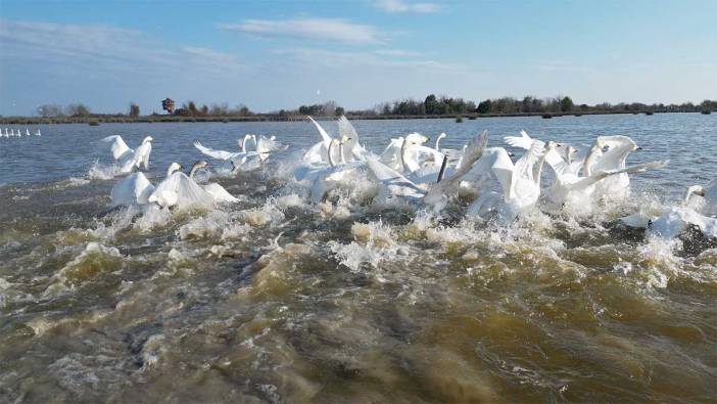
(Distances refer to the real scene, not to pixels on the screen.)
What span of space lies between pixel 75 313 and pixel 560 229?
635cm

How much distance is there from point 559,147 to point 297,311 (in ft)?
28.8

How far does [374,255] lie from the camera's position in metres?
6.25

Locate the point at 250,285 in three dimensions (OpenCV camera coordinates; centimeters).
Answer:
(-113, 88, 525)

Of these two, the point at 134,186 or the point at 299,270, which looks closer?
the point at 299,270

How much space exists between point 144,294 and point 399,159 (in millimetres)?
7852

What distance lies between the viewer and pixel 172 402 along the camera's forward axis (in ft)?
10.5

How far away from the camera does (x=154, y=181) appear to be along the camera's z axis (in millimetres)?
14000

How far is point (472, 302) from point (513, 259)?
58.2 inches

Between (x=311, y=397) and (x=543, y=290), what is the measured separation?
2.88 metres

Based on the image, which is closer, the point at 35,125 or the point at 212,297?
the point at 212,297

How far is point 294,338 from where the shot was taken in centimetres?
407

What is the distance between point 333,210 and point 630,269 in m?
4.98

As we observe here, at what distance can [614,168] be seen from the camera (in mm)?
9172

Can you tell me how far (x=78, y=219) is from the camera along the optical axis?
877cm

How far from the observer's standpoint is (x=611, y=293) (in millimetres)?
4941

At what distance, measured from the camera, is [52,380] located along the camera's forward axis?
135 inches

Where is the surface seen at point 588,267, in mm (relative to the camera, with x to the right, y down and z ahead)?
(2639, 749, 5727)

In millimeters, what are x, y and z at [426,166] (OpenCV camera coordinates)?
(1483, -781, 10914)

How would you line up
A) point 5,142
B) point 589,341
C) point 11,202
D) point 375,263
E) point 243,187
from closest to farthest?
point 589,341, point 375,263, point 11,202, point 243,187, point 5,142

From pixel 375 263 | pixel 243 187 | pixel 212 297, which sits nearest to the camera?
pixel 212 297

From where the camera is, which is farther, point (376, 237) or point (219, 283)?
point (376, 237)

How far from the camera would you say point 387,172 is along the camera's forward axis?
8844 mm
